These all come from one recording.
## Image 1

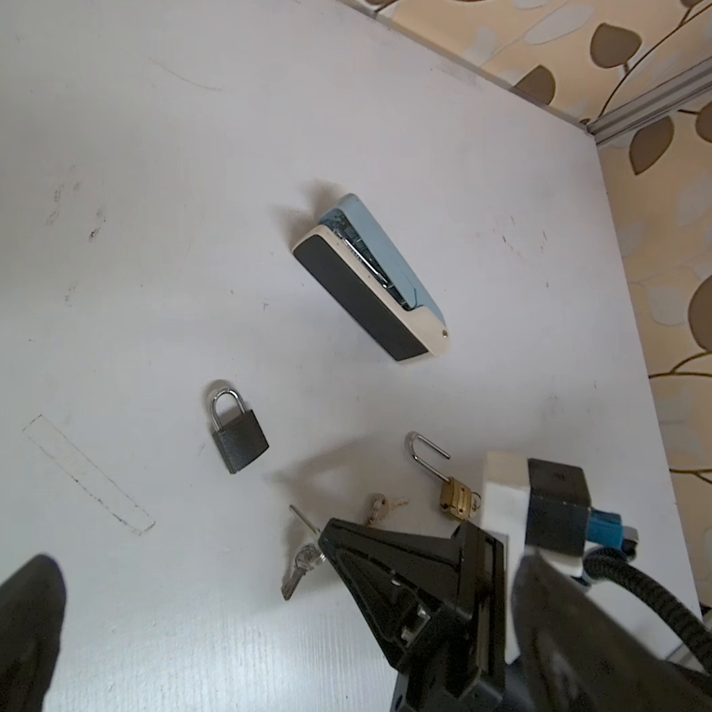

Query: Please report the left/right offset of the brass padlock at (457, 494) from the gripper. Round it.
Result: 0.15 metres right to line up with the brass padlock at (457, 494).
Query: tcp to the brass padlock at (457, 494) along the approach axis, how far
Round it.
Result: 0.23 metres.
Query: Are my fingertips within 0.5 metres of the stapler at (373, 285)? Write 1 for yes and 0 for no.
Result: 1
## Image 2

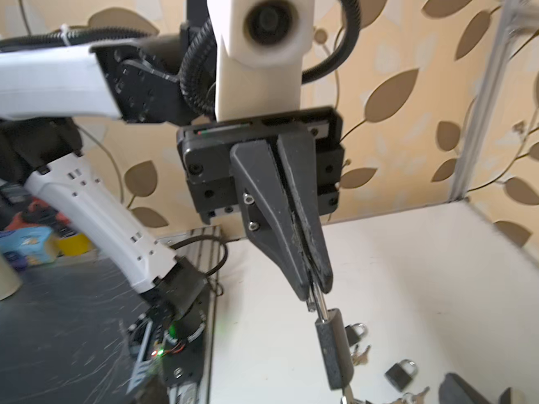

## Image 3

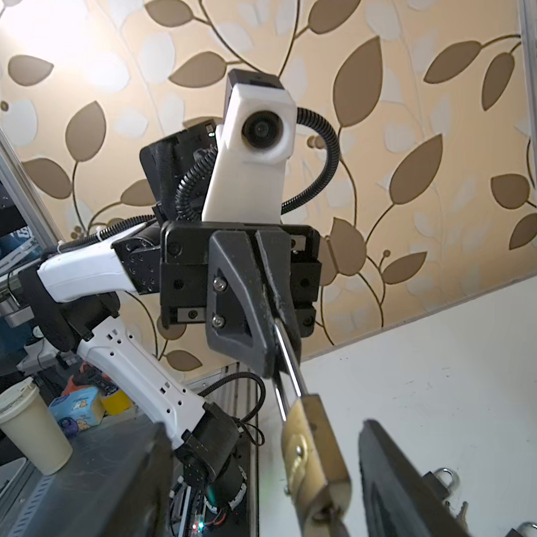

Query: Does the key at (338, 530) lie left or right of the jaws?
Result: Should be right.
